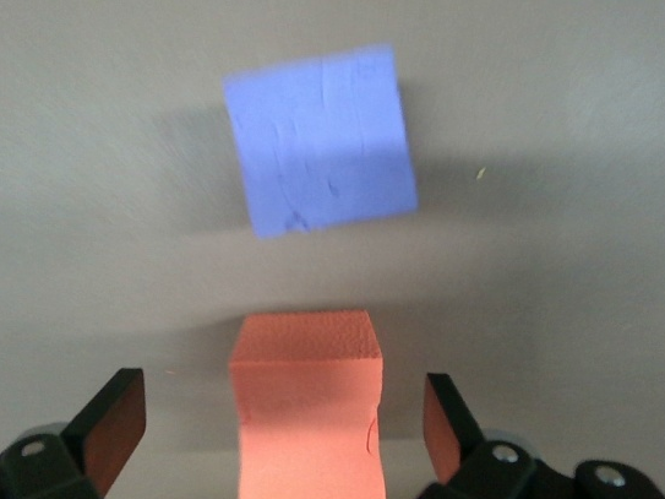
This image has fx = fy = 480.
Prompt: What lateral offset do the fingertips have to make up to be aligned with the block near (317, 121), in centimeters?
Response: About 1.1 centimeters right.

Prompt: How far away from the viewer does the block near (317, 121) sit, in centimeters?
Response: It's roughly 16.3 centimeters from the lens.

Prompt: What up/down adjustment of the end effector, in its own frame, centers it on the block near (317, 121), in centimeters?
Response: About 9.5 centimeters up.

